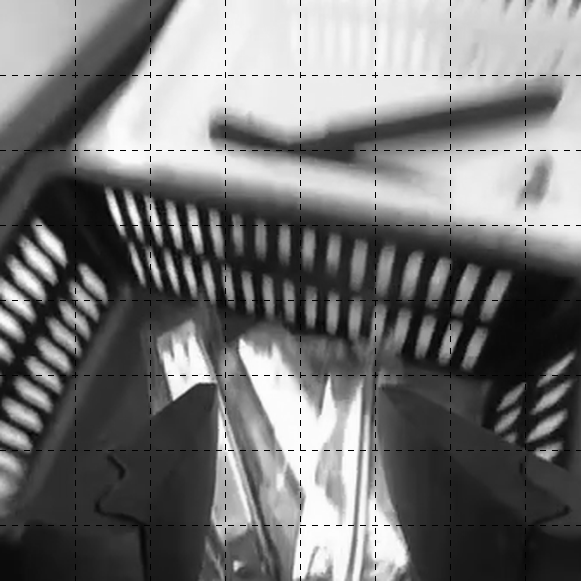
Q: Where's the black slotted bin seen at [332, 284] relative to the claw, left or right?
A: Right.
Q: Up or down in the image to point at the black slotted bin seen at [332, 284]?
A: Up.
